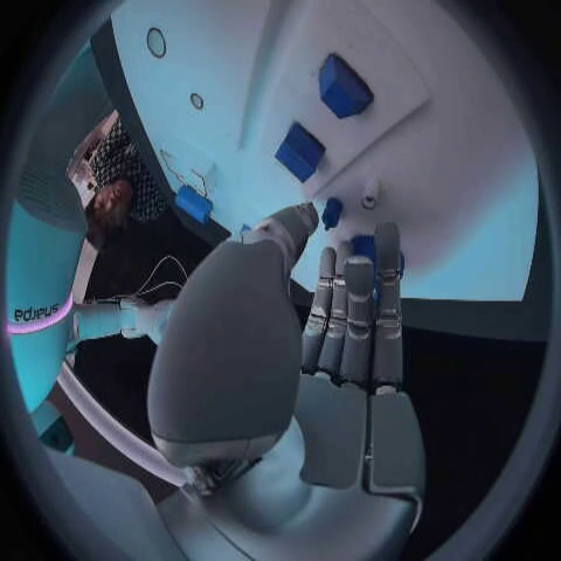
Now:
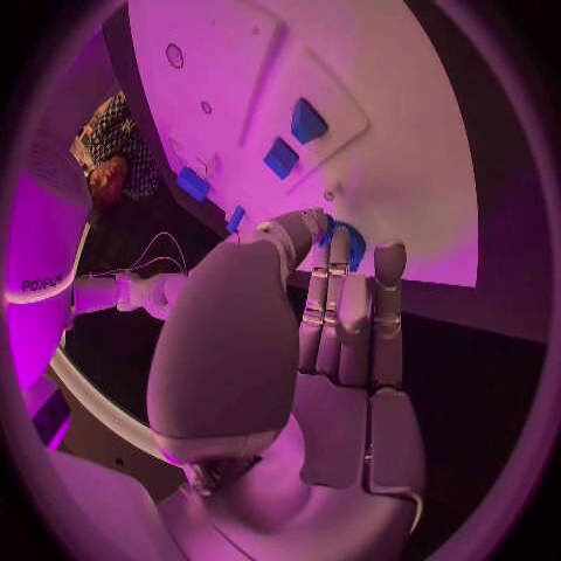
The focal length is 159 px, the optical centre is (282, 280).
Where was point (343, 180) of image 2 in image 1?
[384, 182]
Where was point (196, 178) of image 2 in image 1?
[195, 195]
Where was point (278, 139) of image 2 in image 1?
[295, 125]
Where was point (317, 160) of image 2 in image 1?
[353, 152]
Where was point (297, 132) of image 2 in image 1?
[330, 100]
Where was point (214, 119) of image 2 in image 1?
[207, 115]
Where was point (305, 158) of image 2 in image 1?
[335, 149]
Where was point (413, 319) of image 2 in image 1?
[443, 337]
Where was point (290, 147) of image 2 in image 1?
[312, 136]
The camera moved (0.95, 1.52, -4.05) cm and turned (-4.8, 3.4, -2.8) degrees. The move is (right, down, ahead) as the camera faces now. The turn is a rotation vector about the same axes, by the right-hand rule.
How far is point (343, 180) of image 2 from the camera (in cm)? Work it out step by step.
Same point in image 1: (384, 182)
Lens distortion: too large to triangulate
Estimated depth ≈ 11.9 cm
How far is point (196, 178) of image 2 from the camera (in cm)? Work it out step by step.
Same point in image 1: (195, 195)
Lens distortion: too large to triangulate
Estimated depth ≈ 24.9 cm
